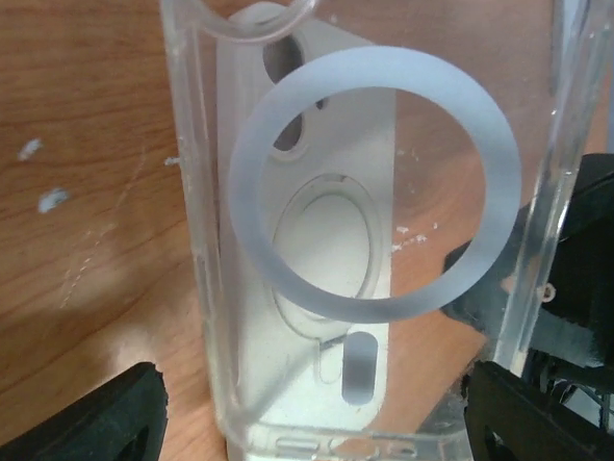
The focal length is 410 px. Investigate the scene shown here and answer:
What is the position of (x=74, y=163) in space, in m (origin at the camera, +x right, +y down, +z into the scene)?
(-0.053, -0.015, 0.093)

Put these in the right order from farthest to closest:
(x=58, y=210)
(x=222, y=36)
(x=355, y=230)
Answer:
(x=355, y=230) → (x=222, y=36) → (x=58, y=210)

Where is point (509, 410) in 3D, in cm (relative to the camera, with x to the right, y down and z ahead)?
(3.7, 3.3, 7.2)

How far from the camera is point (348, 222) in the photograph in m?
0.145

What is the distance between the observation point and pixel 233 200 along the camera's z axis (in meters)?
0.114

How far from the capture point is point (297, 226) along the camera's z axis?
5.01 inches

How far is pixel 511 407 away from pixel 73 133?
0.349 feet

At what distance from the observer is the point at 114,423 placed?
0.072 m

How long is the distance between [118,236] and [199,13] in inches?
2.50

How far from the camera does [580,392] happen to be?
1.154ft

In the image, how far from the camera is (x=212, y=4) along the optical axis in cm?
11.3

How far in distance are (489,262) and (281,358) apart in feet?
0.224

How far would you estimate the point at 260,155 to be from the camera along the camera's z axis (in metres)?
0.114

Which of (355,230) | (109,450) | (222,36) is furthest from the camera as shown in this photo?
(355,230)

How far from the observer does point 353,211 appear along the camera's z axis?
0.146 meters

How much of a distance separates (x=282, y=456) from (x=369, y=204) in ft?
0.301

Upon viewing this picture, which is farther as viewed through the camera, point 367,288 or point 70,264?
point 367,288

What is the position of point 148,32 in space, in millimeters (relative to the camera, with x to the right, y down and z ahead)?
(-39, -49, 102)

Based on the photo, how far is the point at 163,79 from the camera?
4.15 inches

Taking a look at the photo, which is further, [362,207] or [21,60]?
[362,207]

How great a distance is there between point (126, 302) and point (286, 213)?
5.1 cm

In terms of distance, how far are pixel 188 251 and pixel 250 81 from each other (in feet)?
0.163

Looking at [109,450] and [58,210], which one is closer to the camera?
[109,450]
